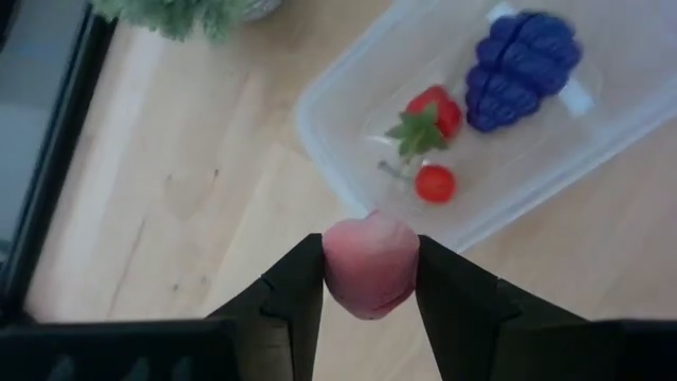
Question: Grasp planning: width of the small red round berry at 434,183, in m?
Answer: 0.024 m

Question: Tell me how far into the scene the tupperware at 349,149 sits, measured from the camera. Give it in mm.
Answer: 246 mm

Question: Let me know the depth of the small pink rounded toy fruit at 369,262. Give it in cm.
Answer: 9.3 cm

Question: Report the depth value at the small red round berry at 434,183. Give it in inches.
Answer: 8.0 in

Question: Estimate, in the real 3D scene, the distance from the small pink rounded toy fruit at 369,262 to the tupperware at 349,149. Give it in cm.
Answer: 16.1 cm

